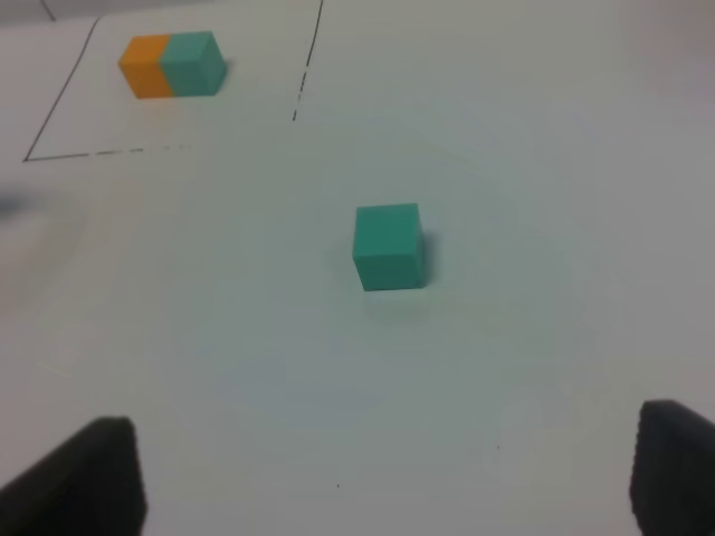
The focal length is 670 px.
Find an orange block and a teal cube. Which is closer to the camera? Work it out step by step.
Orange block: pixel (140, 66), depth ≈ 59.2 cm
Teal cube: pixel (388, 245), depth ≈ 40.7 cm
Depths: 40.7 < 59.2
Closer: teal cube
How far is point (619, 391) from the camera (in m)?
0.363
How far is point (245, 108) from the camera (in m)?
0.586
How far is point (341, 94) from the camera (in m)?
0.575
